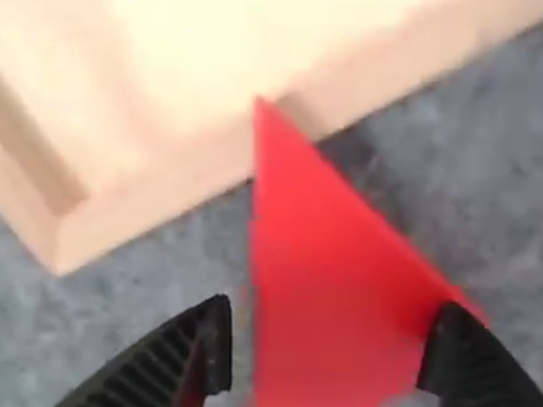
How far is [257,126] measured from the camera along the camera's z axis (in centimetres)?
10.1

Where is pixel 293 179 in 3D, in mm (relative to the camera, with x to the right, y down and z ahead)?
(4, -4, 105)

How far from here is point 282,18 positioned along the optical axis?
112mm

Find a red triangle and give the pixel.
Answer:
(329, 288)

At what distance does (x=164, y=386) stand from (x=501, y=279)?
7.7 centimetres

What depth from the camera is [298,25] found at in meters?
0.11

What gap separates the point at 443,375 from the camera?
0.343 feet

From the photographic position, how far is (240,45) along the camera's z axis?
0.11 m

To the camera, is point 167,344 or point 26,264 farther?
point 26,264

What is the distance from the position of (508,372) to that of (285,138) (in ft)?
0.17

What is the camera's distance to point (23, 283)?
130 mm

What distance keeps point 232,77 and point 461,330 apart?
6.3 centimetres

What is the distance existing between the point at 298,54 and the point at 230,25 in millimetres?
13

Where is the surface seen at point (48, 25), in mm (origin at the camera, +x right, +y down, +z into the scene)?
(-40, -32, 112)

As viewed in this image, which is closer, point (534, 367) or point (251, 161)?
point (251, 161)

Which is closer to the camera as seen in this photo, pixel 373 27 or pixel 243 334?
pixel 373 27

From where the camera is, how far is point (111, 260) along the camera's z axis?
129 millimetres

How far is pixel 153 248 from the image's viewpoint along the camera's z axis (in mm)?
128
